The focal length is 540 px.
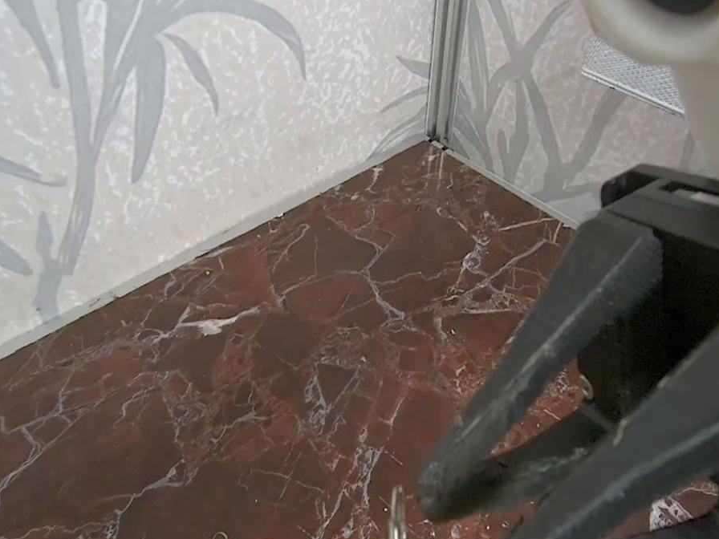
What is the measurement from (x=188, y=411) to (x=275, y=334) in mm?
114

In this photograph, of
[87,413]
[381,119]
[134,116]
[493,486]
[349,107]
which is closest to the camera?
[493,486]

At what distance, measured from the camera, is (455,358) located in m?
0.55

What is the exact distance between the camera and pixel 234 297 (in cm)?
61.2

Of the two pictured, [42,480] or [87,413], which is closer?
[42,480]

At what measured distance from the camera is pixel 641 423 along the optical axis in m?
0.10

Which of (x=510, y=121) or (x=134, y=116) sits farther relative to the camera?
(x=510, y=121)

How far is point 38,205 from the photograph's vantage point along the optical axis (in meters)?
0.56

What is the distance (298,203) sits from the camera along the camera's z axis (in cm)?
73.7

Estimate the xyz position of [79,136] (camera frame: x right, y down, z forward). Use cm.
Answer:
(-27.1, -11.8, 55.5)

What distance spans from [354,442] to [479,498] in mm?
372

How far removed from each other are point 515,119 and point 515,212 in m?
0.15

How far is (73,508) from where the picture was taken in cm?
44.4

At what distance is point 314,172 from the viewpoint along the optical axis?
78.5 cm

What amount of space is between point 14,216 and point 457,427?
560 mm

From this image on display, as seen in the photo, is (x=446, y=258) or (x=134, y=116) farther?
(x=446, y=258)

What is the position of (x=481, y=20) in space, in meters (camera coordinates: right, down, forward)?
(0.173, -0.323, 0.773)

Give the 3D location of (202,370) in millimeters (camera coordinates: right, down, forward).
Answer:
(-154, 96, 541)

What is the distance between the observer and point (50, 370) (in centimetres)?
54.2

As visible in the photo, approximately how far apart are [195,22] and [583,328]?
565 mm

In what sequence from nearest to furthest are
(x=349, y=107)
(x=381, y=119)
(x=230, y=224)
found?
(x=230, y=224) → (x=349, y=107) → (x=381, y=119)

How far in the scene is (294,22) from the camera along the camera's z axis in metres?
0.66

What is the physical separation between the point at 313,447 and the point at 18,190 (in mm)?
361
